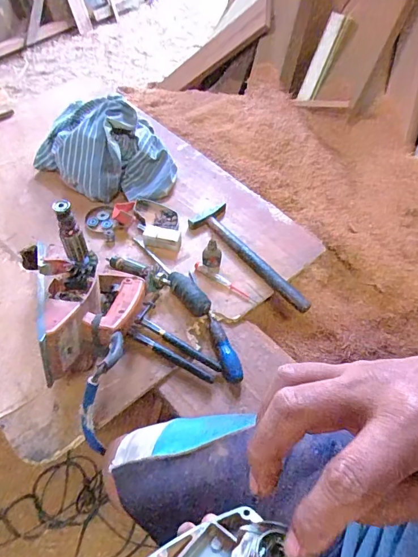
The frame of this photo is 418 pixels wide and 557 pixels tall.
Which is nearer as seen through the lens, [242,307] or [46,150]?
[242,307]

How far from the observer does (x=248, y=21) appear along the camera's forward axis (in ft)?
4.199

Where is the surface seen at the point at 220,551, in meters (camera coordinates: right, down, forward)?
(0.008, 0.194, 0.283)

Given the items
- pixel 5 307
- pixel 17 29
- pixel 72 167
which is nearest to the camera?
pixel 5 307

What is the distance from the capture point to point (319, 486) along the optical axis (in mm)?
189

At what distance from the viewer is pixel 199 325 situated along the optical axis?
0.674m

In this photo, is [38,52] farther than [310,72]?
Yes

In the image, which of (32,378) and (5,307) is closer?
(32,378)

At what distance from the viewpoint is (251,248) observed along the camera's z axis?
76.1 centimetres

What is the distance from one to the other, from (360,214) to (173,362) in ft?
1.863

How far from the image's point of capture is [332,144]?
104.0 cm

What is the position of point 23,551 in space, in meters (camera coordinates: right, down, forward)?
(-0.488, 0.719, 1.050)

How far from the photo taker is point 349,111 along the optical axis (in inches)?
41.06

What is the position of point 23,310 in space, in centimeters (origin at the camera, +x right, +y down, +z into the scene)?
(-31.5, 5.4, 67.7)

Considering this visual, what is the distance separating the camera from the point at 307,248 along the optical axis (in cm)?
77.3

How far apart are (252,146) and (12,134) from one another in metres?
0.605

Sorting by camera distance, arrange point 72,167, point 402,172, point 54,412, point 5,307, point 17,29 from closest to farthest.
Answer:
point 54,412
point 5,307
point 72,167
point 402,172
point 17,29

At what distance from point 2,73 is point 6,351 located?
2.279 metres

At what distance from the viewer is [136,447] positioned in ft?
1.683

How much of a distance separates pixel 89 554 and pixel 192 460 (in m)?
0.835

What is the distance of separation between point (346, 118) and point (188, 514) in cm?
99.5

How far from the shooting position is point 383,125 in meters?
1.031

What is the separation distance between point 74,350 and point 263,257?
1.260 ft
